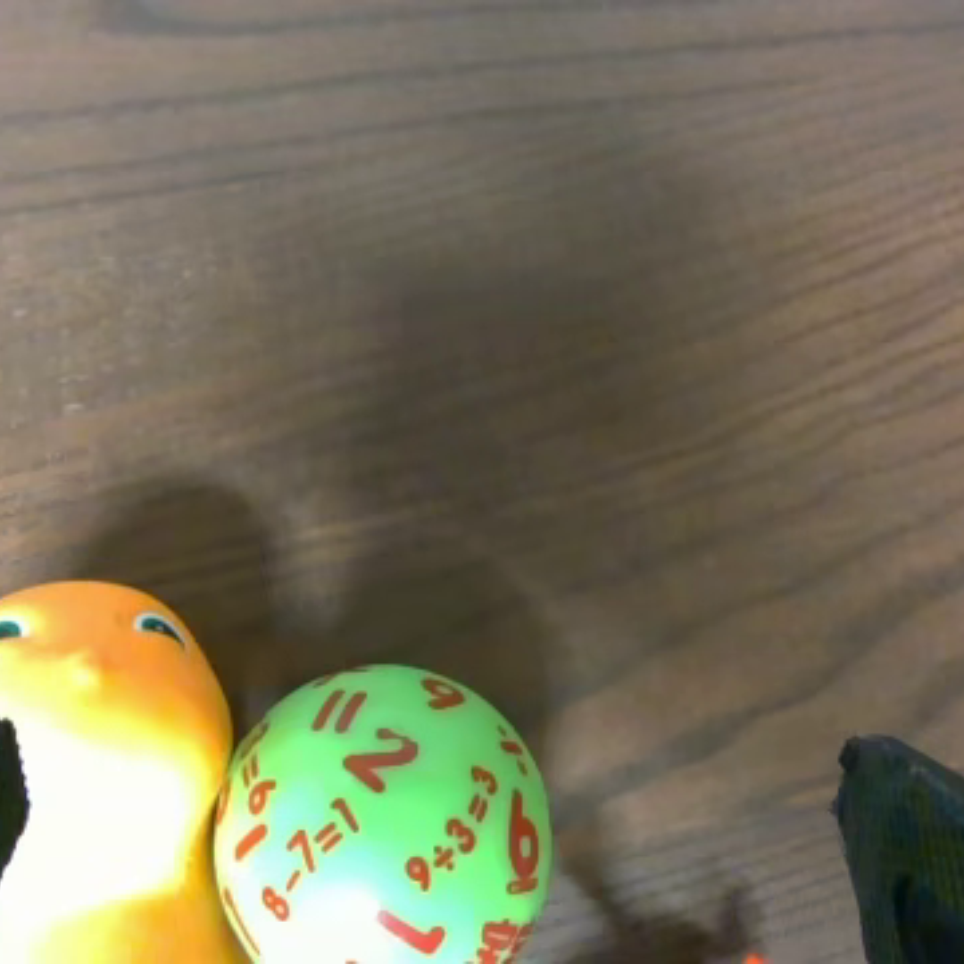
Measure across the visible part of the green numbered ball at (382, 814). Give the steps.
Real size ~ 6.1 cm
Opposite edges: (218, 814), (547, 814)
Size in the image = 547 - 218 = 329 px
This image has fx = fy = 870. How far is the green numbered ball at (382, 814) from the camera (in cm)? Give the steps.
Distance from the camera = focal length * real size / size in the image = 870 * 6.1 / 329 = 16.1 cm
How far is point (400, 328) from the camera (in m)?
0.237
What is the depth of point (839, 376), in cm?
23.2
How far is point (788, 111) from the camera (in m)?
0.252
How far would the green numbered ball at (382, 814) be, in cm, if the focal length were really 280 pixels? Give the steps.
Distance from the camera = focal length * real size / size in the image = 280 * 6.1 / 329 = 5.2 cm
